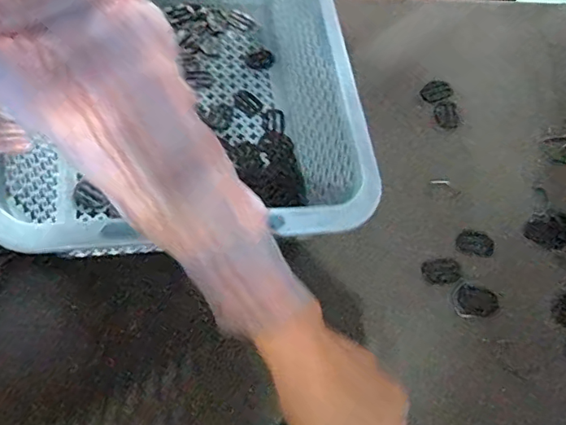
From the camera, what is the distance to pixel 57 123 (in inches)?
10.86

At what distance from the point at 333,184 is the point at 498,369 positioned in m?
0.214

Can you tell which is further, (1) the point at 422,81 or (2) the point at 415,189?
(1) the point at 422,81

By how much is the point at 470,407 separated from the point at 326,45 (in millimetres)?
346

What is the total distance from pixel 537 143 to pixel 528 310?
184mm

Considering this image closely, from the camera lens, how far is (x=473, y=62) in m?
0.599

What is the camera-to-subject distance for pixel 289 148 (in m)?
0.554

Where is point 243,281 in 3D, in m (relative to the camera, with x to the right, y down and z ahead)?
(-0.022, 0.038, 0.291)

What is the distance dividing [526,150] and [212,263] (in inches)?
15.70

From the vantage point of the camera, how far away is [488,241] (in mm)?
502

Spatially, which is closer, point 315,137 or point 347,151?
point 347,151

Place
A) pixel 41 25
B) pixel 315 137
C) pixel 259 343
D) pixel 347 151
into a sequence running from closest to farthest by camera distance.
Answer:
pixel 41 25, pixel 259 343, pixel 347 151, pixel 315 137

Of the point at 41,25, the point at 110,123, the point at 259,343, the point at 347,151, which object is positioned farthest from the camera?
the point at 347,151

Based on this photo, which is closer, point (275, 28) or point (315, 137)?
point (315, 137)

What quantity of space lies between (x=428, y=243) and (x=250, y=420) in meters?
0.230

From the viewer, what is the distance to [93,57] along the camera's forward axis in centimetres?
25.3

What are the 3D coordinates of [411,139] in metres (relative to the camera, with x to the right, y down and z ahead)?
(0.137, -0.077, 0.557)

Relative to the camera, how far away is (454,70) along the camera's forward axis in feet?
1.957

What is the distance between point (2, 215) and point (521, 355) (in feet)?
1.401

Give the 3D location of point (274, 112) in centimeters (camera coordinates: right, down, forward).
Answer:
(-0.9, -10.9, 57.4)

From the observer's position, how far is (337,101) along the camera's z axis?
468 mm

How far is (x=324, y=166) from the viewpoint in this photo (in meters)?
0.490

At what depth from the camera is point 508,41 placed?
1.961 feet
